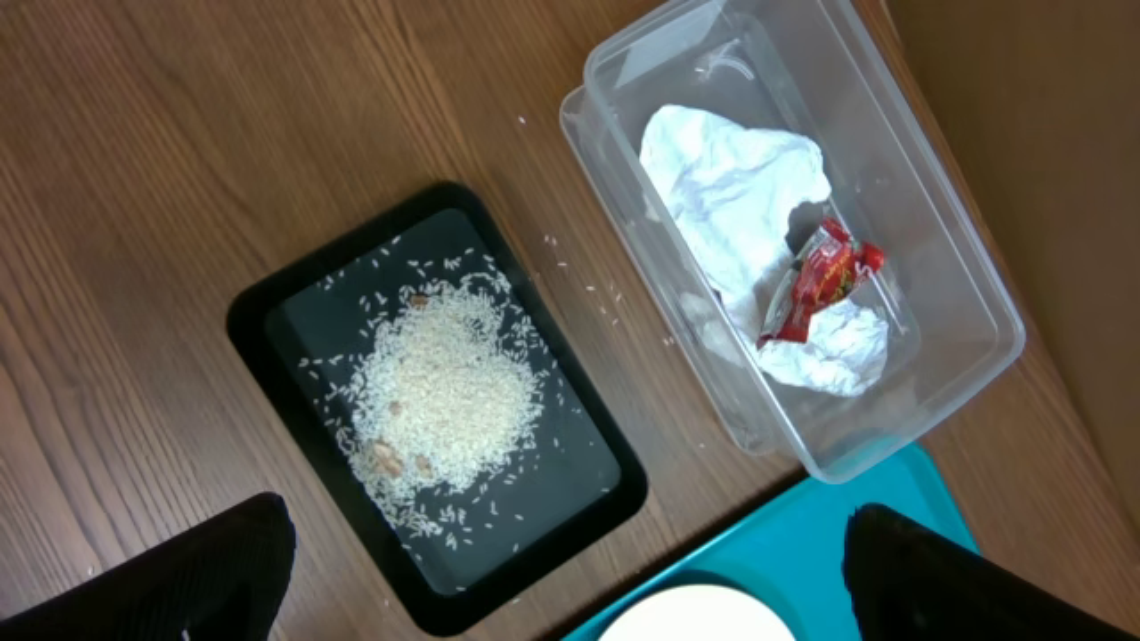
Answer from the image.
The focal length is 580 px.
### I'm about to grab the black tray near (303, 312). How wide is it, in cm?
about 20.0 cm

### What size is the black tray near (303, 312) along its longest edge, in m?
about 0.287 m

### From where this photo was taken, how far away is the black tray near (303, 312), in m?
about 0.410 m

